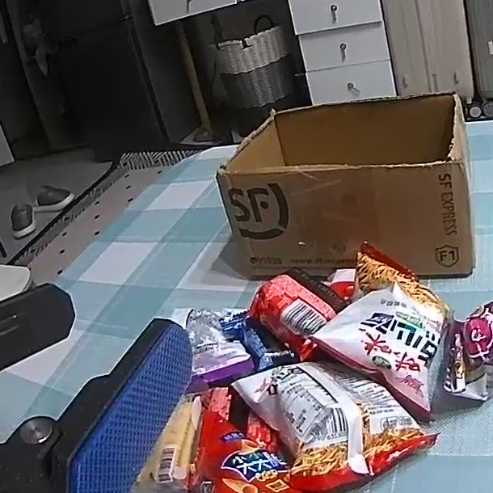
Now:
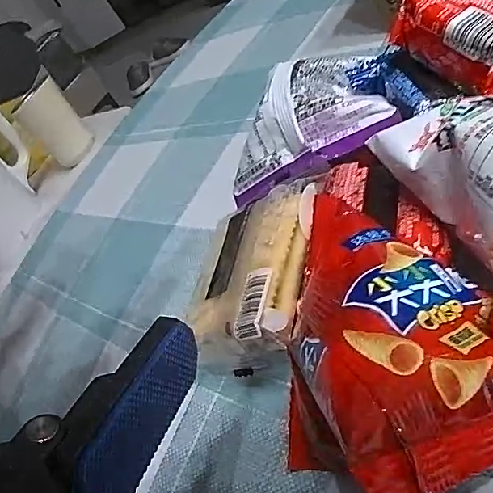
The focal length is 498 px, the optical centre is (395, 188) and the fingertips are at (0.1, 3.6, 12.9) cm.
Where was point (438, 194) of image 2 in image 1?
[269, 416]
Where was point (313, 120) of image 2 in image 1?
[199, 356]
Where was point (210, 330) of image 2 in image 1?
[139, 475]
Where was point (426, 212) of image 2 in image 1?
[263, 423]
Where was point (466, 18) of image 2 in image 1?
[294, 308]
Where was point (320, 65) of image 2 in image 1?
[203, 313]
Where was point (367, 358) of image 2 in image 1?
[233, 490]
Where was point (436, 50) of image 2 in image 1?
[275, 323]
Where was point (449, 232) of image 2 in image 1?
[276, 434]
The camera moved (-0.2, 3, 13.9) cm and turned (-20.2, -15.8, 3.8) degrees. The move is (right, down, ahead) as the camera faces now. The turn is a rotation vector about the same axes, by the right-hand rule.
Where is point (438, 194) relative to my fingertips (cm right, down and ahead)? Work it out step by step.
Match in image 1: (269, 416)
Lens distortion: too large to triangulate
Estimated depth ≈ 14.4 cm
Right of the camera = (x - centre x) × depth / focal length = (438 - 395) × 14.4 / 498 = 1.2 cm
Down from the camera = (y - centre y) × depth / focal length = (194 - 188) × 14.4 / 498 = 0.2 cm
From the fingertips = (right, down, depth) - fingertips = (1.2, 0.2, 14.4) - (0.1, 3.6, 12.9) = (1.1, -3.4, 1.5) cm
Between the fingers? no
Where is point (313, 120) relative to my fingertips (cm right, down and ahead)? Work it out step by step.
Match in image 1: (199, 356)
Lens distortion: too large to triangulate
Estimated depth ≈ 20.0 cm
Right of the camera = (x - centre x) × depth / focal length = (313 - 395) × 20.0 / 498 = -3.3 cm
Down from the camera = (y - centre y) × depth / focal length = (120 - 188) × 20.0 / 498 = -2.7 cm
From the fingertips = (right, down, depth) - fingertips = (-3.3, -2.7, 20.0) - (0.1, 3.6, 12.9) = (-3.4, -6.3, 7.1) cm
Between the fingers? no
